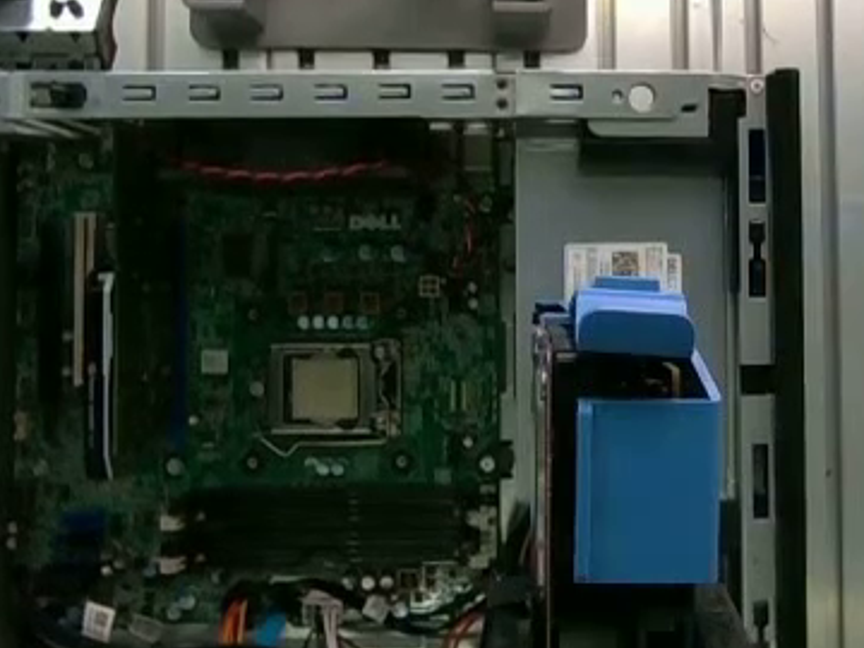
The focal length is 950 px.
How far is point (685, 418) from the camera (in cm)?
13.0
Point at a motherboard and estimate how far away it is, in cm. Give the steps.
Pixel: (262, 334)
Edge pixels: (18, 378), (502, 378)
Apparent size = 502 - 18 = 484 px
Real size ~ 24.3 cm
Distance from the camera = focal length * real size / apparent size = 950 * 24.3 / 484 = 47.7 cm
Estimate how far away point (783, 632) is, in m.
0.333
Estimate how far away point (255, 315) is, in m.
0.477
